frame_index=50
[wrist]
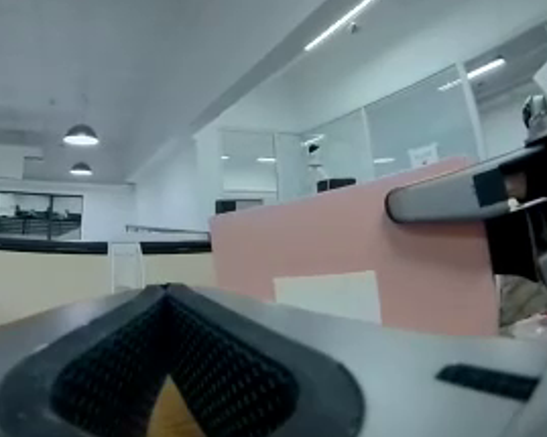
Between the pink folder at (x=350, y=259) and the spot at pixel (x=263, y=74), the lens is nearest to the pink folder at (x=350, y=259).
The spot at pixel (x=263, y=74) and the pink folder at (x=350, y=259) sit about 7.1 feet from each other.
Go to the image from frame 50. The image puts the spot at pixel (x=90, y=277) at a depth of 2.9 feet.
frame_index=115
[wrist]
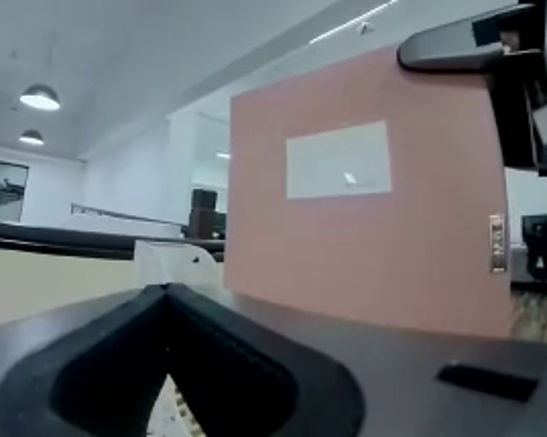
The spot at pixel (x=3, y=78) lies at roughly 11.5 feet from the camera.
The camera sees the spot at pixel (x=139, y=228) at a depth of 6.6 feet.
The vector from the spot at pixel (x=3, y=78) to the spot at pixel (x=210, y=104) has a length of 13.0 feet.
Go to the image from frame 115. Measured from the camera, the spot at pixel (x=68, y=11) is 8.2 feet away.
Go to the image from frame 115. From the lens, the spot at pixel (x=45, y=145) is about 15.4 feet away.
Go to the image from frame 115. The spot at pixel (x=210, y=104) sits 11.7 feet from the camera.
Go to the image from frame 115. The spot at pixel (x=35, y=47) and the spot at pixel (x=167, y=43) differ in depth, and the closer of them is the spot at pixel (x=167, y=43).
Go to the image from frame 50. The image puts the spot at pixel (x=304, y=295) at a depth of 1.0 feet.
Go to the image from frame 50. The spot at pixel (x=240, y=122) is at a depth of 13.5 feet.
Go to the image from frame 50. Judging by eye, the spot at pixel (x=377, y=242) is 0.8 feet from the camera.
